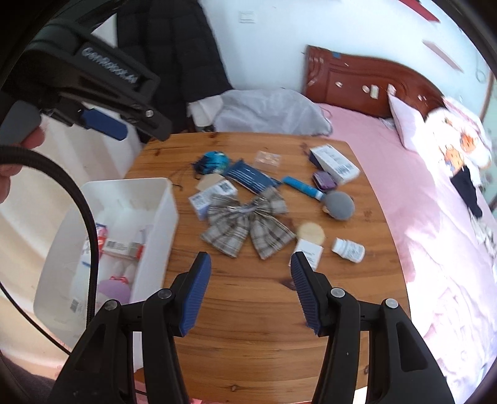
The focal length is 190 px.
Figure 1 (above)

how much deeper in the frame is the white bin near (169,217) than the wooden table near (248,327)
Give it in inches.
The white bin near (169,217) is 2.4 in farther back.
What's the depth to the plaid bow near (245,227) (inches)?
The camera is 12.1 in from the plaid bow near (245,227).
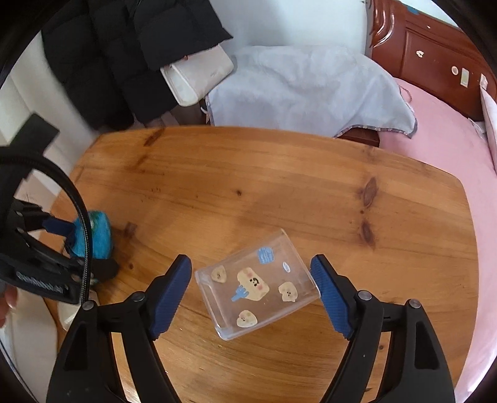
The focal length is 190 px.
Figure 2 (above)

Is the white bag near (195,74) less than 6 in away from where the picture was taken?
nope
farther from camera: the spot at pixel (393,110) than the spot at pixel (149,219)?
yep
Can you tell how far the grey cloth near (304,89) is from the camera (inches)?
14.8 in or so.
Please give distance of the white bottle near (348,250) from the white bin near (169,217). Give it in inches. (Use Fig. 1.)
About 11.4 in apart.
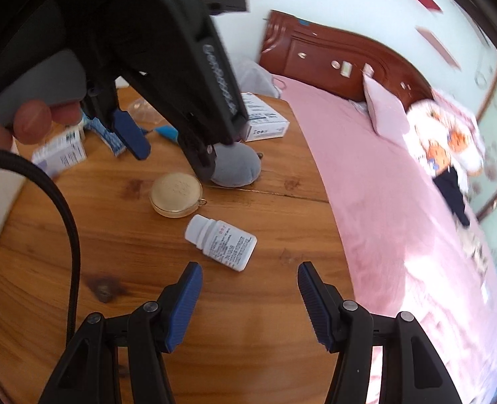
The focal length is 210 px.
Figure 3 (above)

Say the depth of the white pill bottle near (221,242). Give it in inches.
6.0 in.
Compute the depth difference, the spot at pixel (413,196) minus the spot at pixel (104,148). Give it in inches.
The spot at pixel (413,196) is 12.6 in farther back.
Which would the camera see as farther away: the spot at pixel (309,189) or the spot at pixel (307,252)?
It would be the spot at pixel (309,189).
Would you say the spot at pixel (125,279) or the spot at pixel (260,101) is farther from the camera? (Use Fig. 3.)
The spot at pixel (260,101), it's more distant.
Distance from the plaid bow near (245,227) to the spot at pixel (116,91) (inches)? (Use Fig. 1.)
Close to 10.3 in.
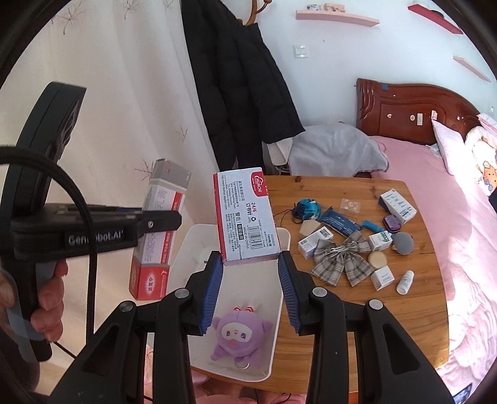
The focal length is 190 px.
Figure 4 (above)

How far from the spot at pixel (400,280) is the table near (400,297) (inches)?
About 1.8 in.
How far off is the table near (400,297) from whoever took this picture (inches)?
It's roughly 10.9 in from the lens.
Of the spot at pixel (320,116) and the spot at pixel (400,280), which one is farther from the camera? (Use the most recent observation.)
The spot at pixel (320,116) is farther.
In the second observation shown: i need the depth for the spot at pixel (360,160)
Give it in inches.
I'd estimate 6.0 in.
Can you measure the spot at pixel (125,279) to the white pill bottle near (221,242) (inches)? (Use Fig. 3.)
That's roughly 3.5 in.
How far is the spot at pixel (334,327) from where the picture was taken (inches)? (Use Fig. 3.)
Roughly 2.5 in.
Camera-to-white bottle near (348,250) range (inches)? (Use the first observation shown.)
The white bottle near (348,250) sits about 10.7 in away.
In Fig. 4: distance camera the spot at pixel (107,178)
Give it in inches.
Around 10.8 in.
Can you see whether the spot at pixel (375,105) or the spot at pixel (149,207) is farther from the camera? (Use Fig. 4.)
Probably the spot at pixel (375,105).
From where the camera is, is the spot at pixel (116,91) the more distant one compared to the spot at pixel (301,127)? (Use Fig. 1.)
nope
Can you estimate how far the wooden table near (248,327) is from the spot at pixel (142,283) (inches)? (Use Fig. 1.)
It comes to 5.9 in.
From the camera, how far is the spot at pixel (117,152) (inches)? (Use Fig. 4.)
Its depth is about 11.3 in.
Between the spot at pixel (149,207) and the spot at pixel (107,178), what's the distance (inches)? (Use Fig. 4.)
Just about 9.0 in.
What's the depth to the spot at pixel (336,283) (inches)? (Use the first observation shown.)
It's about 10.3 in away.
